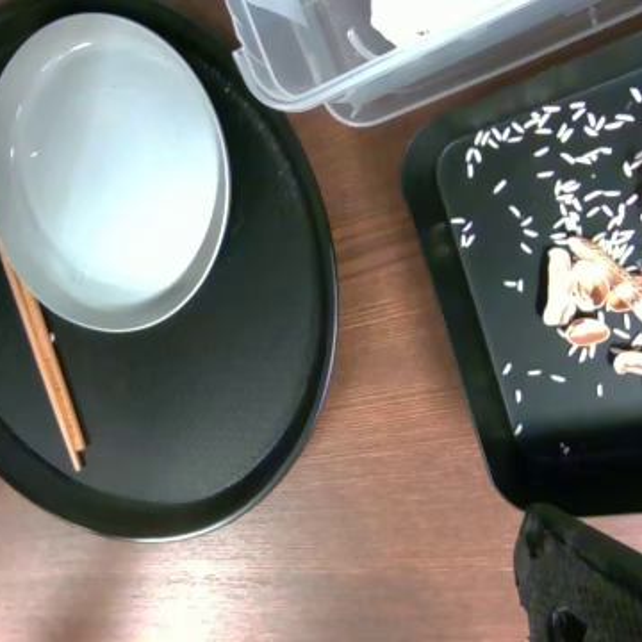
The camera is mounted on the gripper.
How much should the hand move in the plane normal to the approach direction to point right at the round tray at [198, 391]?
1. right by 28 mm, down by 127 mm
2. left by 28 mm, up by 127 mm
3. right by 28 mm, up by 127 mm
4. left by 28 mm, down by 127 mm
4
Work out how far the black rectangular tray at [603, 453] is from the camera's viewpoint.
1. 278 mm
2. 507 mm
1
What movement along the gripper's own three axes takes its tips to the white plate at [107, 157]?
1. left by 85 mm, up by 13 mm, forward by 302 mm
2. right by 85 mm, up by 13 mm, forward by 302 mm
1
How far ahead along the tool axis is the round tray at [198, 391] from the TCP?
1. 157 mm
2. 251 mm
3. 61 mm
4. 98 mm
2
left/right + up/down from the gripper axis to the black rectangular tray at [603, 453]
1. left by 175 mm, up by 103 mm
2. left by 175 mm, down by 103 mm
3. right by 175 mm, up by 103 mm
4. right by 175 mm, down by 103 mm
4
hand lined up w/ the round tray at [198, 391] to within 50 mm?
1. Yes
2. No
2
